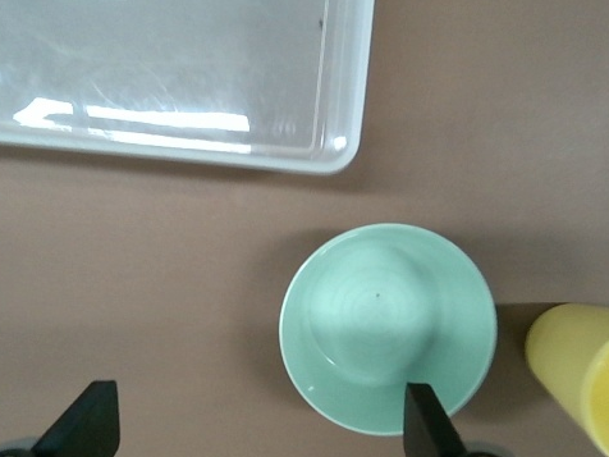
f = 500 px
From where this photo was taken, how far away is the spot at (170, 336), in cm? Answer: It's about 31.6 cm away.
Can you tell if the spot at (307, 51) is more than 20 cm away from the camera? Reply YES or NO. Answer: YES.
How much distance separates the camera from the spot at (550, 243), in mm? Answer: It's roughly 317 mm from the lens.
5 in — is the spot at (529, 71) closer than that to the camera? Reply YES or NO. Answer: NO.
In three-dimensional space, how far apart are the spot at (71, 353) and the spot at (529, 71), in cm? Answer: About 34.1 cm apart.
